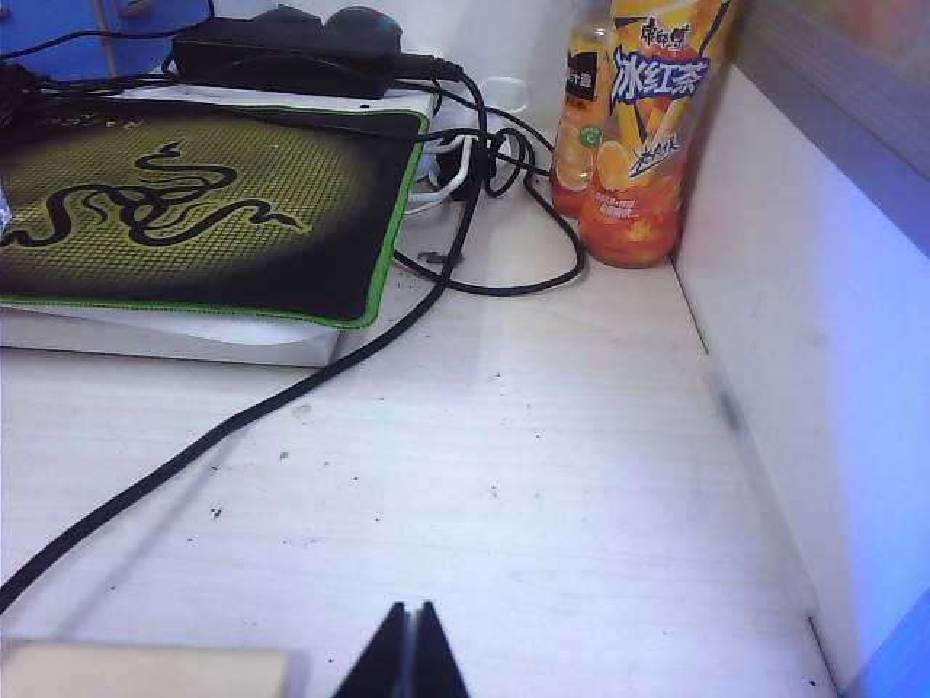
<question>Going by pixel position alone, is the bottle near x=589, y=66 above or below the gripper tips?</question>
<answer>above</answer>
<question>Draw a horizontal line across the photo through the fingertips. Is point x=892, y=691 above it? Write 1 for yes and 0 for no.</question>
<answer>0</answer>
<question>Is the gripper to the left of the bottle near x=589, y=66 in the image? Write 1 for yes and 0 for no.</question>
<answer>1</answer>
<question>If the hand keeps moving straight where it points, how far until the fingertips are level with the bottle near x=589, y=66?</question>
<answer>39.2 cm</answer>
